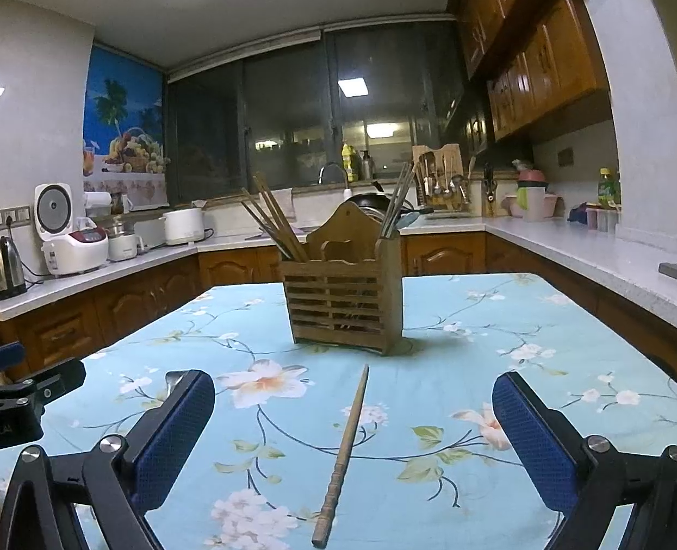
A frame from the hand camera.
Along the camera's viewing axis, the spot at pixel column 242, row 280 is 1646 mm out.
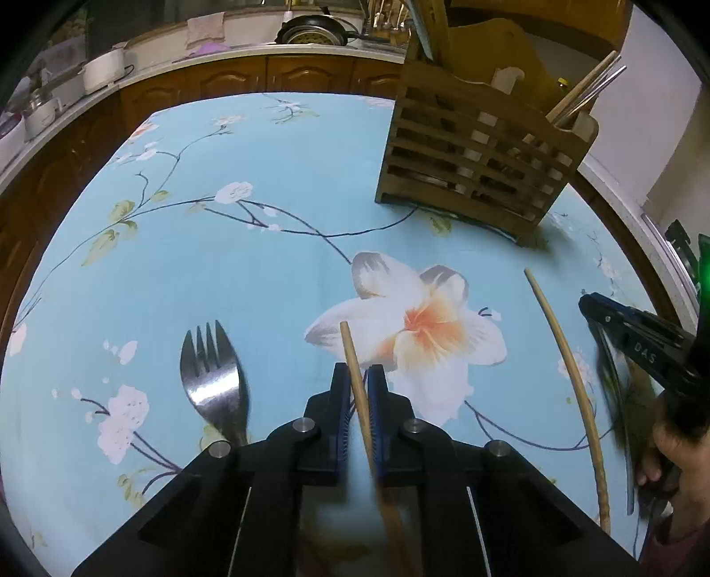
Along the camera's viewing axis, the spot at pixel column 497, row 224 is 206 mm out.
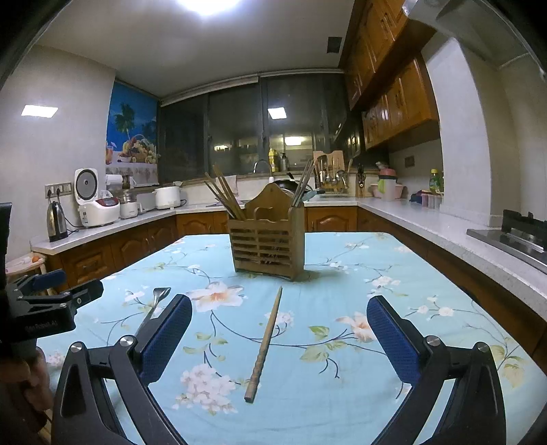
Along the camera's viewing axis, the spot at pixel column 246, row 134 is 2085 mm out.
